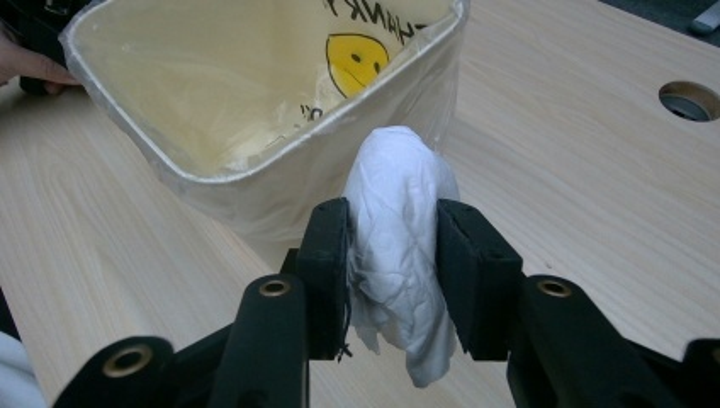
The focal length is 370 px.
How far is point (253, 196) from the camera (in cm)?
14.3
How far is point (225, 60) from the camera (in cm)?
26.1
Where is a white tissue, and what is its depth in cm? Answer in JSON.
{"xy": [401, 177], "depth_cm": 10.1}
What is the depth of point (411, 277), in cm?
9.3
